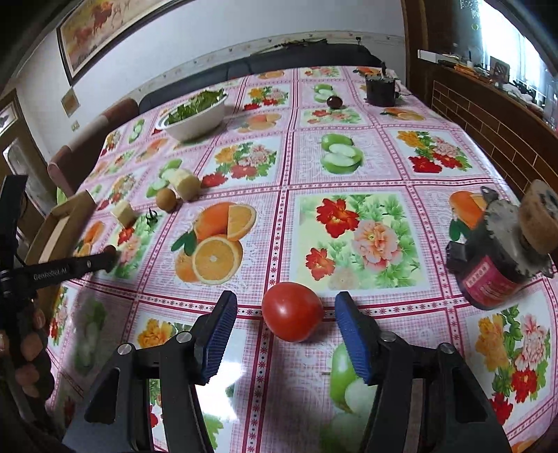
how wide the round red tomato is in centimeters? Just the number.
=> 3.2
